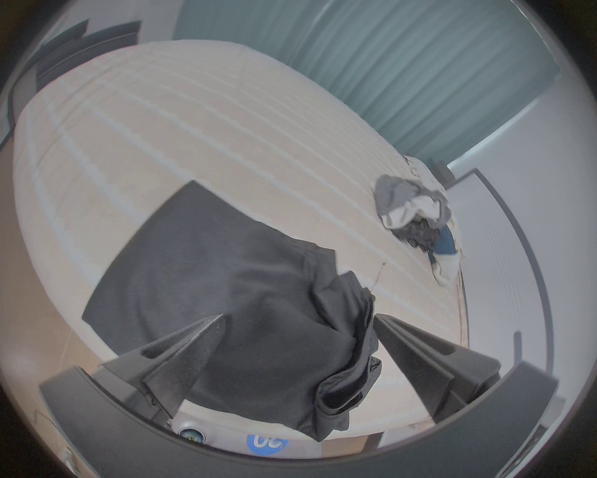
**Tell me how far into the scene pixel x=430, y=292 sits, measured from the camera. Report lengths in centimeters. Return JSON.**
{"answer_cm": 38.0}

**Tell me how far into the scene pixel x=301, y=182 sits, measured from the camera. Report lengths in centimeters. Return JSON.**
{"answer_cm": 26.4}

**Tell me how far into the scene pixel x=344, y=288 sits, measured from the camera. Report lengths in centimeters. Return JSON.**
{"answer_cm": 20.6}

